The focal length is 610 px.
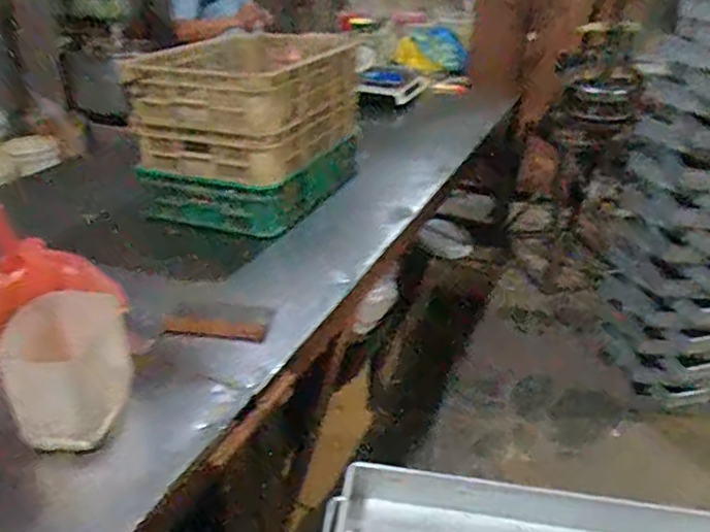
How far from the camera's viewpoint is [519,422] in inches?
86.85

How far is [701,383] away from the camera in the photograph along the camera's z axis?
2.199 meters

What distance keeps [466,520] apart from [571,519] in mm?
142

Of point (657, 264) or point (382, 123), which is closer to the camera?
point (657, 264)

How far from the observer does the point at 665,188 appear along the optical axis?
6.656 feet

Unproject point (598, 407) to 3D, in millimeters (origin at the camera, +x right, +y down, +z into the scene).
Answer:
(929, 542, 2318)

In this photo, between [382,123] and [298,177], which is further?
[382,123]

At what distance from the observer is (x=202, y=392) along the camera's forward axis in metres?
1.068

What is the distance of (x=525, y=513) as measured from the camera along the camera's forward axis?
0.829 meters

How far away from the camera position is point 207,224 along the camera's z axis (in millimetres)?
1484

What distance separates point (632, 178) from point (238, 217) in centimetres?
150.0

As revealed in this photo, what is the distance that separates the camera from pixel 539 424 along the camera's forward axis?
2.273 metres

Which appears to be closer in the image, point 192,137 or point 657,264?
point 192,137

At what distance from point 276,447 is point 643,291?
1614 millimetres

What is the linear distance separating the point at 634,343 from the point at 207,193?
1663mm

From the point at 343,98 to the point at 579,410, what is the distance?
148.6 centimetres

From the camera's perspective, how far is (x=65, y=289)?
107.3 cm

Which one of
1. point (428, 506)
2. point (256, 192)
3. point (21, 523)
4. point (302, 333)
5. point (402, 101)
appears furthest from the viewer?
point (402, 101)

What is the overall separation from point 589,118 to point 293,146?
1.725m

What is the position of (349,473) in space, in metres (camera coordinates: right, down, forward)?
(-0.008, 0.284, 0.830)

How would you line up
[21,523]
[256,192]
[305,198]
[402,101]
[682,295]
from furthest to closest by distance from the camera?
[402,101] → [682,295] → [305,198] → [256,192] → [21,523]

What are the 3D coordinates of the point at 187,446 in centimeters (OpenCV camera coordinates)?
(-27.7, 29.9, 100.3)

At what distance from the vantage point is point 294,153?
5.086 ft
